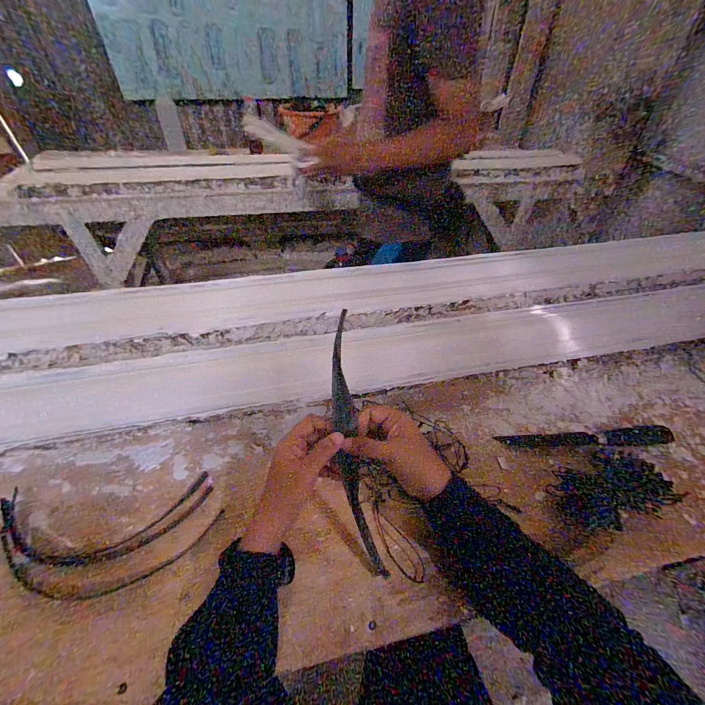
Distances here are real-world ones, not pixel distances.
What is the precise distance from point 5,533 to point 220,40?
250.4cm

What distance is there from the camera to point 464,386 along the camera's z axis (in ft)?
1.86

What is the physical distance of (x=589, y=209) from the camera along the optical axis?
2.560 feet

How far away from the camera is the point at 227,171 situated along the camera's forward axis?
1.35 m

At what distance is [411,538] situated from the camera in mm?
399

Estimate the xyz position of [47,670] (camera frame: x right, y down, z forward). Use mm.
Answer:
(-300, 313, 319)

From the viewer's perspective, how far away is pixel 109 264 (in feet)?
4.80

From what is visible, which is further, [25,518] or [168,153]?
[168,153]

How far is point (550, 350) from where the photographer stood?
592 millimetres

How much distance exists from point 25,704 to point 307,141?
190.6 cm

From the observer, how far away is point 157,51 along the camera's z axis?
185.1 centimetres

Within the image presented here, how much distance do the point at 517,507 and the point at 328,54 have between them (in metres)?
2.57

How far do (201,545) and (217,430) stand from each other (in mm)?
157

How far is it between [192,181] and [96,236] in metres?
0.48

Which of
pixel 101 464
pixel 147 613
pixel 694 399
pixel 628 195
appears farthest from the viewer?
pixel 628 195

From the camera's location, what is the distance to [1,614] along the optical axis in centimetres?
34.6

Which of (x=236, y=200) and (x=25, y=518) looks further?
(x=236, y=200)

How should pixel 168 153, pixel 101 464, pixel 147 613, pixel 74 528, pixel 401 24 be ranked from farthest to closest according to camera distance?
1. pixel 168 153
2. pixel 401 24
3. pixel 101 464
4. pixel 74 528
5. pixel 147 613

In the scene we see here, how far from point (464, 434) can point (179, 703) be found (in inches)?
16.84

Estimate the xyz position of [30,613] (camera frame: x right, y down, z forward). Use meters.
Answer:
(-0.346, 0.280, 0.349)

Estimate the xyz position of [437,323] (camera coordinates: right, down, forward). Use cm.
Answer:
(17.0, -5.8, 65.0)

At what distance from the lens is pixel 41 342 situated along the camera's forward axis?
567 mm

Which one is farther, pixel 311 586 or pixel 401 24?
pixel 401 24
